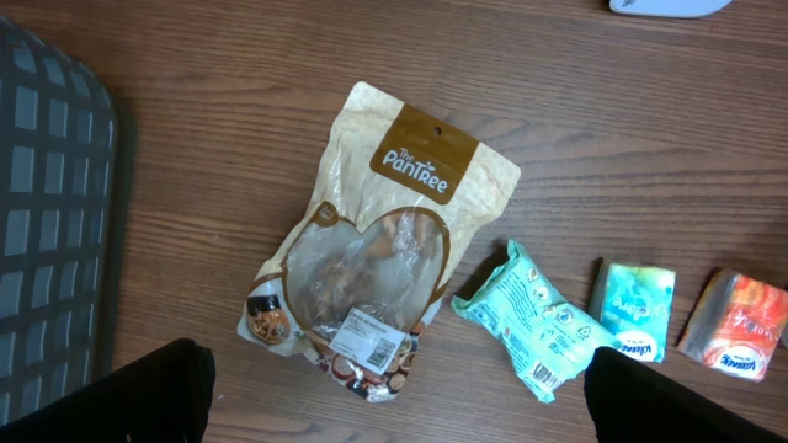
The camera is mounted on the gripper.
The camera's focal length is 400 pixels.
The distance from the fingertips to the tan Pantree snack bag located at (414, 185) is twenty-two centimetres.
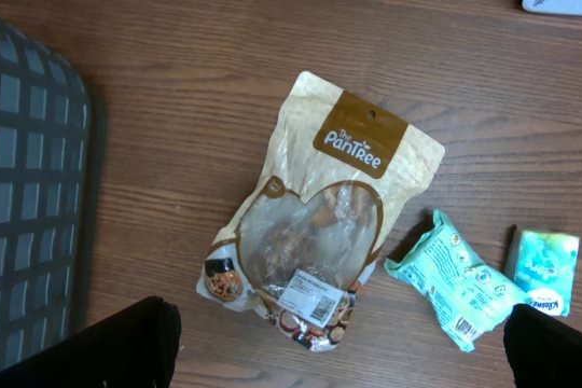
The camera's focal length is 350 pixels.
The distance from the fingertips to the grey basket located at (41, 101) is twenty-eight centimetres.
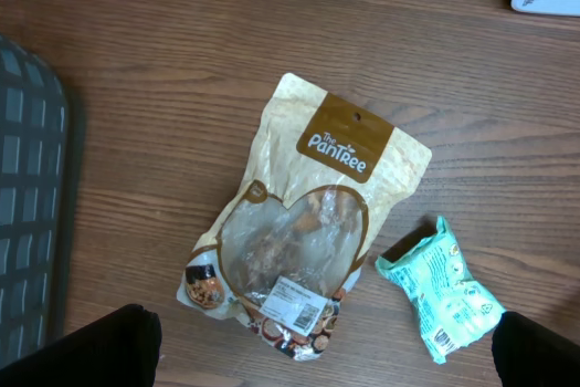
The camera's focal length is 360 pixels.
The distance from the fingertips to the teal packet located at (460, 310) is twenty-five centimetres.
